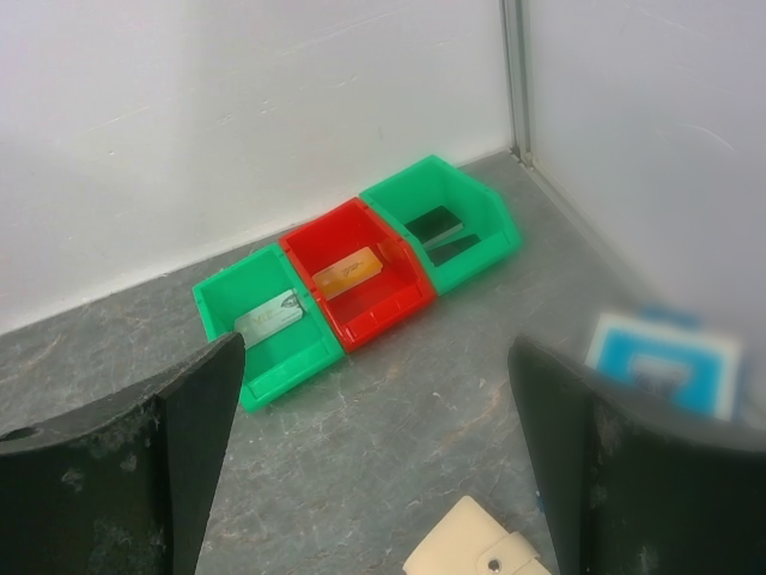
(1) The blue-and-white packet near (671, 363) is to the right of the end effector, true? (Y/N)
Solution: Y
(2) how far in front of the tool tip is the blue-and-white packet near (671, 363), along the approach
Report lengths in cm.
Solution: approximately 11.9 cm
